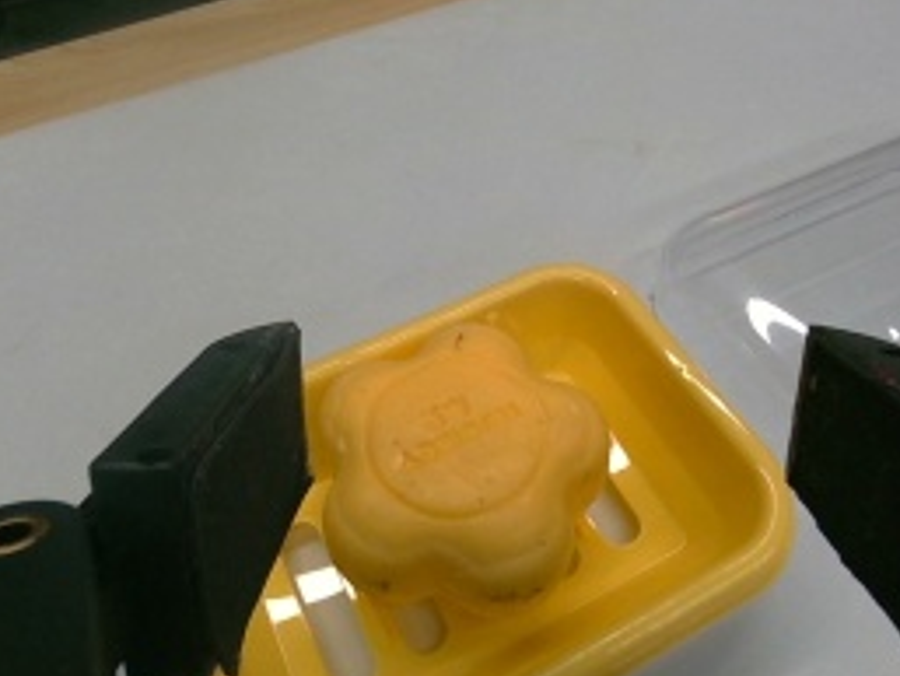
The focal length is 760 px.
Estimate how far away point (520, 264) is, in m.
0.25
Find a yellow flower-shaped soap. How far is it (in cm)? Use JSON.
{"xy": [467, 439], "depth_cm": 15.6}
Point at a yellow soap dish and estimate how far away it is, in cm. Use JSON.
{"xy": [369, 674], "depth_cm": 16.8}
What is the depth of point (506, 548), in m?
0.14
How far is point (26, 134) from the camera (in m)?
0.29
